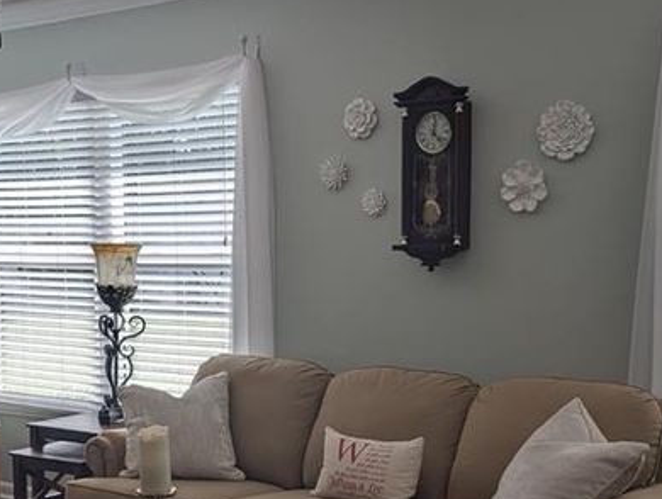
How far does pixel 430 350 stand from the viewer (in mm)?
4636

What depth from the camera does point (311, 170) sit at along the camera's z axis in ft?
16.3

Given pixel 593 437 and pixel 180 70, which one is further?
pixel 180 70

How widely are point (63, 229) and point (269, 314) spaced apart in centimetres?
152

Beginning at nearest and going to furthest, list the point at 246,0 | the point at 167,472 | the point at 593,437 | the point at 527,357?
the point at 167,472, the point at 593,437, the point at 527,357, the point at 246,0

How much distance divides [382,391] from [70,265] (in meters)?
2.29

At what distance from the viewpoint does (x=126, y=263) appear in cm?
503

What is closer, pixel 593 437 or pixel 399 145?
pixel 593 437

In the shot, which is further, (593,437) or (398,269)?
(398,269)

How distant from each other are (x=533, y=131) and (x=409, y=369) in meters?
1.03

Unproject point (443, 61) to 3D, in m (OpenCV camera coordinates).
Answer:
(0.44, -0.73, 4.62)

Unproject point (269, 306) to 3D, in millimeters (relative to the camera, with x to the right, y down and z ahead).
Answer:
(-276, 253, 5037)

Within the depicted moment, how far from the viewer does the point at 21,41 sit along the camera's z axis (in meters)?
6.07

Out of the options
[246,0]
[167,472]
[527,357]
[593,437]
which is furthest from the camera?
[246,0]

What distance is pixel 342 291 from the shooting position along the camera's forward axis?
16.0ft

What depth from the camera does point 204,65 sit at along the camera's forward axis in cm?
527

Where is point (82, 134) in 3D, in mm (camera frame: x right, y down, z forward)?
(-1282, -586, 5871)

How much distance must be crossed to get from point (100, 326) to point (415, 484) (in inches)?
77.7

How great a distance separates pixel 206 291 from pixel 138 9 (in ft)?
4.60

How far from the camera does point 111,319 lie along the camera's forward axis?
17.6 feet

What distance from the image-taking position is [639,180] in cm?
416

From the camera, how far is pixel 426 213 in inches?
179

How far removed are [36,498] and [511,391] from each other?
249 cm
